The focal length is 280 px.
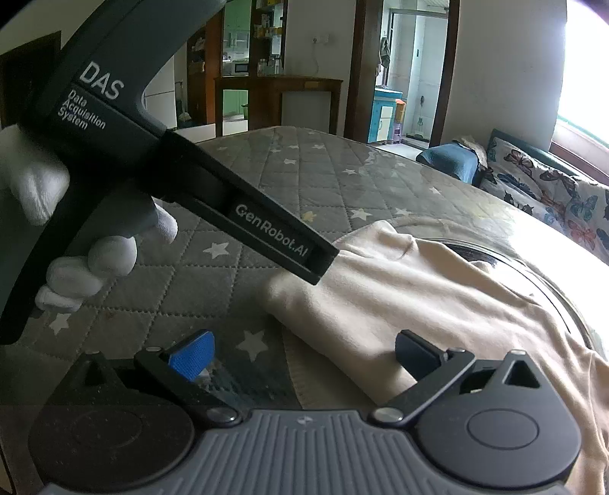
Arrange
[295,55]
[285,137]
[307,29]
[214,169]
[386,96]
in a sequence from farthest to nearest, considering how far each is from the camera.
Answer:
[386,96] → [295,55] → [307,29] → [285,137] → [214,169]

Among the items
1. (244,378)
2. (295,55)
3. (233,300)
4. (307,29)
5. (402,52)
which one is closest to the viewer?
(244,378)

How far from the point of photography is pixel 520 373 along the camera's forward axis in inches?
2.52

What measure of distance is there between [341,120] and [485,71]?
1313 millimetres

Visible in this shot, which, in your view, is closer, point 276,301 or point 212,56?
point 276,301

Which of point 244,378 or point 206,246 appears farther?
point 206,246

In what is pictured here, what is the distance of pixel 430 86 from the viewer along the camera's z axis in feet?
10.828

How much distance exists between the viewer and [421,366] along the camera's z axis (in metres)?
0.109

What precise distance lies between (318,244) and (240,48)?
5.106 m

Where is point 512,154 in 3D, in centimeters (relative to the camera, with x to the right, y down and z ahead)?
(121.2, -63.8, 122.9)

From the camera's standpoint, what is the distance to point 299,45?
208.6 cm

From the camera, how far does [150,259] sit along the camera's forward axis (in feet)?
0.770

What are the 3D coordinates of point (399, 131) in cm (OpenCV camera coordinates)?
(128.6, -179.1, 338.5)

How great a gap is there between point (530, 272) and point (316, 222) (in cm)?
26.6

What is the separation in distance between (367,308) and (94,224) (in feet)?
0.526

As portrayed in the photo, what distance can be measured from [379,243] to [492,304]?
113 millimetres

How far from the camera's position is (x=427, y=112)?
3550mm

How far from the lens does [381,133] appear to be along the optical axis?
301.9 centimetres

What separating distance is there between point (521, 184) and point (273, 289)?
166.7 cm

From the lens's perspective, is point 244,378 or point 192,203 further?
point 244,378

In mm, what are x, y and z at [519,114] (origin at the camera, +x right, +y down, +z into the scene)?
(1379, -961, 1226)

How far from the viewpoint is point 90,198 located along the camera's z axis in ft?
0.288

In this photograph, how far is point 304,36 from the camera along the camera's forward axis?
200.4 centimetres
